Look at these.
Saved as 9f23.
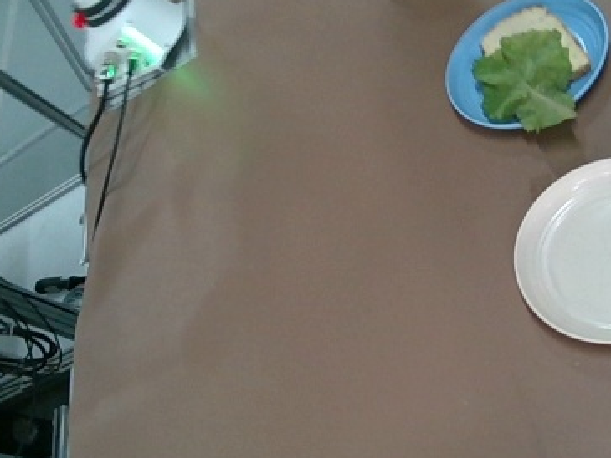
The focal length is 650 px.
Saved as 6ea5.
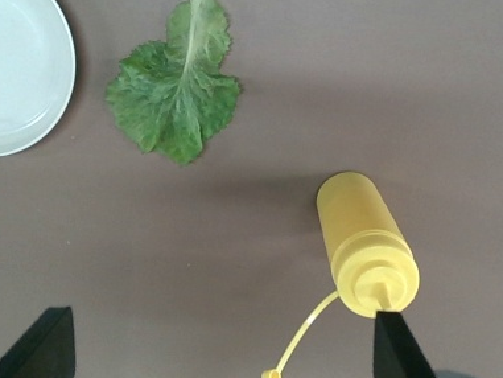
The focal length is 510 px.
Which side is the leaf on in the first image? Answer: right
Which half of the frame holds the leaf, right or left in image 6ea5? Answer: left
